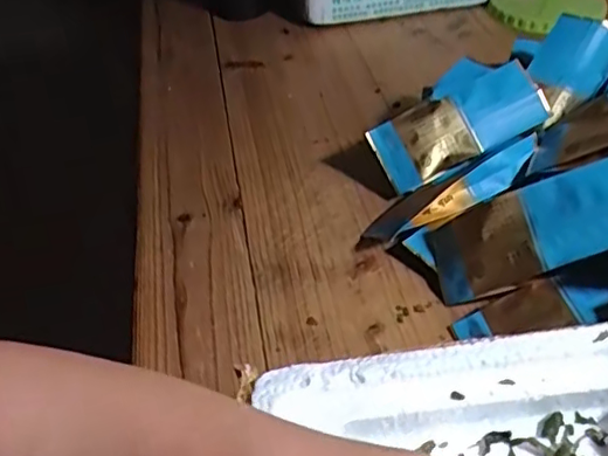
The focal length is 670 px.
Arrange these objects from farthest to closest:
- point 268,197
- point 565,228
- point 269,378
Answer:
point 268,197 → point 565,228 → point 269,378

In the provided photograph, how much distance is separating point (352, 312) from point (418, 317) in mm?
43

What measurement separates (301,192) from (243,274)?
0.106 meters

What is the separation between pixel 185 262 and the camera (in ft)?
1.605

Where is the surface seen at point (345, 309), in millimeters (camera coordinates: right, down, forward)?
(28, 55, 453)

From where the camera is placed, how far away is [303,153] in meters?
0.607

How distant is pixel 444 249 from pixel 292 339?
0.401 ft

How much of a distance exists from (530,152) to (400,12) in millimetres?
406

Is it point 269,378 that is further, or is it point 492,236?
point 492,236

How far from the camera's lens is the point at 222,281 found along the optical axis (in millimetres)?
478

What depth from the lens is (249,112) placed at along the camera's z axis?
70.9cm

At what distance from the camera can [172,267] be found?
1.612ft

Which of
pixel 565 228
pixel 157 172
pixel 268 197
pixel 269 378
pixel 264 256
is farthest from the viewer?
pixel 157 172

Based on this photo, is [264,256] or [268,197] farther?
[268,197]

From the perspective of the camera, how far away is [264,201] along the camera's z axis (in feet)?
1.815

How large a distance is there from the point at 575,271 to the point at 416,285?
10.6cm

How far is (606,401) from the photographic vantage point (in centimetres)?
35.1

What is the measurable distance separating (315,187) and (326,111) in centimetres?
11.7

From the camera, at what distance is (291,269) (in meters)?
0.483

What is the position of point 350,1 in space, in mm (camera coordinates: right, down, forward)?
(55, -269, 797)

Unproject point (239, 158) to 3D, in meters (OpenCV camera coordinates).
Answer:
(-0.061, -0.065, 0.625)

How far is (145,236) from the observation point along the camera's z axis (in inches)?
21.27

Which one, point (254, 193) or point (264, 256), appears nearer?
point (264, 256)
